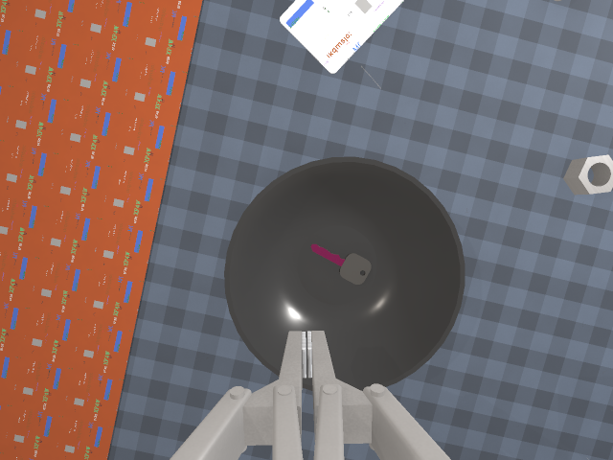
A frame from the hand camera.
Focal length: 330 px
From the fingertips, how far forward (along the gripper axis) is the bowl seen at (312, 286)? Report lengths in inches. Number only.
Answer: 3.6
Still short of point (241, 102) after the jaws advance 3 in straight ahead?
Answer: Yep
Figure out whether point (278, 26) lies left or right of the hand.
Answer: left
